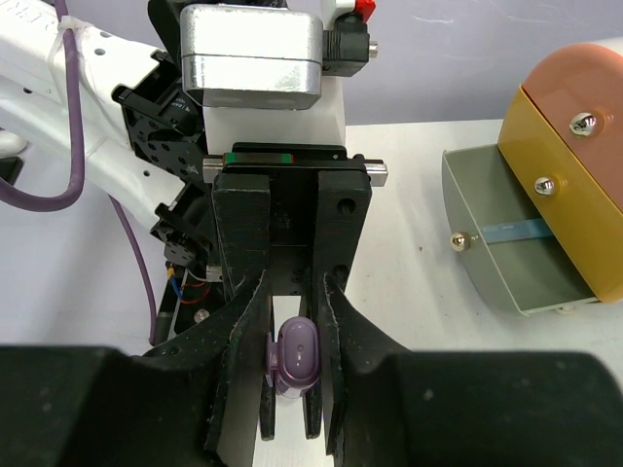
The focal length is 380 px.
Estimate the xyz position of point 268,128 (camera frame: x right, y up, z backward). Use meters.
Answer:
(-0.018, 0.046, -0.158)

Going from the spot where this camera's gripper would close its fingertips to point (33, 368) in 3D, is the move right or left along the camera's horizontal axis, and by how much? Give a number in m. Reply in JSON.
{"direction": "left", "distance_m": 0.018}

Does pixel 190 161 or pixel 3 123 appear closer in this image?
pixel 190 161

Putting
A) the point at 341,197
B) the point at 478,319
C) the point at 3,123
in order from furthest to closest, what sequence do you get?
the point at 478,319
the point at 3,123
the point at 341,197

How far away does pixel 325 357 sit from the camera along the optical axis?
0.376 ft

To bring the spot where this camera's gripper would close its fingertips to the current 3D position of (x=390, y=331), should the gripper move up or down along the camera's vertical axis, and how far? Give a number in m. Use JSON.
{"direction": "down", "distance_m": 0.091}

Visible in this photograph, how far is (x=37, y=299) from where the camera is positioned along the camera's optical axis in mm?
530

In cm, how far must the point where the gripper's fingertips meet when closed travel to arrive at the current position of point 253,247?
2.5

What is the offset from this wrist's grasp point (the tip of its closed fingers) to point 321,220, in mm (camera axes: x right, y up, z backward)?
(10, 24, -8)

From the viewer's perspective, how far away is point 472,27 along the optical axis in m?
0.546

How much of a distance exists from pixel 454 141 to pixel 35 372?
641mm

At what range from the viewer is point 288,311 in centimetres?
46.3

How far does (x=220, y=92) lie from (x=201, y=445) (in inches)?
3.61

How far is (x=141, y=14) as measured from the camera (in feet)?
1.808

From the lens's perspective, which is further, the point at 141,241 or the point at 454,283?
the point at 141,241

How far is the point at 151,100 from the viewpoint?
0.258 m

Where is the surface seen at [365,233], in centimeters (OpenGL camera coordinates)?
(7.4, 0.9, -52.4)

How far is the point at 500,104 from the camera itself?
25.38 inches

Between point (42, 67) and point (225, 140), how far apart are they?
19.5 centimetres

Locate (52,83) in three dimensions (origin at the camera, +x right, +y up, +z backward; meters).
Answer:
(-0.185, 0.111, -0.269)

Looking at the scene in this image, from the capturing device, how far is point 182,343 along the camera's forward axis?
79 millimetres

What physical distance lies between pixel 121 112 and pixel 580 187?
375mm

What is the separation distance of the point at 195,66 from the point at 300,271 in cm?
11.7

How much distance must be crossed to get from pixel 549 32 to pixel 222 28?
0.621 metres

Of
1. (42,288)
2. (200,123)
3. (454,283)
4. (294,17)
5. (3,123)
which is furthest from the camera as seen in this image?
(42,288)

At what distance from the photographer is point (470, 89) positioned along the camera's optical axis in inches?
24.71

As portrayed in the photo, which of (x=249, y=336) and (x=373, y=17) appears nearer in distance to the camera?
(x=249, y=336)
